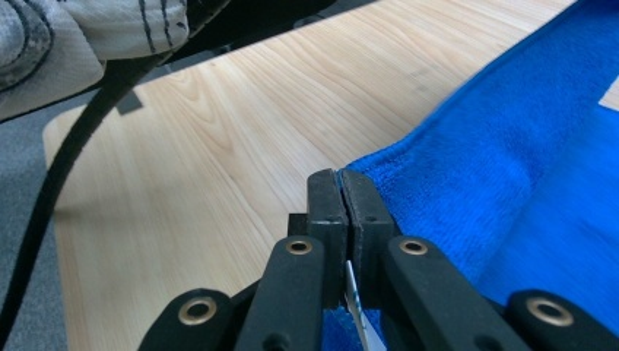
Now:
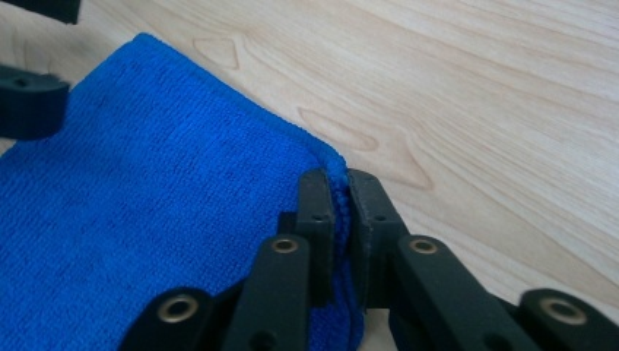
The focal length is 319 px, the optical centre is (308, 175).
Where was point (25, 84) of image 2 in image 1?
moved
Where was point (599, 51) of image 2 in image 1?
out of view
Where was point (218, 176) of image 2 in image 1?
out of view
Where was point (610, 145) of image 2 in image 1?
out of view
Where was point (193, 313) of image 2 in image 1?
on the gripper
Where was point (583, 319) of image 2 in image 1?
on the gripper
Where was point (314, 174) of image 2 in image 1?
on the gripper
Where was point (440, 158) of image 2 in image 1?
out of view
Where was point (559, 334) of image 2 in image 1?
on the gripper
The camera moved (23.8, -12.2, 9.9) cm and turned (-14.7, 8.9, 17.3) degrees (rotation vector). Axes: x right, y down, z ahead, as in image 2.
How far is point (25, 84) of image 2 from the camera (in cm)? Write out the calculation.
Same point in image 1: it moved, so can't triangulate
Estimated depth ≈ 9.3 cm
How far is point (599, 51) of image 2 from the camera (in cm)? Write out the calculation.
Same point in image 1: out of view, so can't triangulate
Estimated depth ≈ 13.3 cm
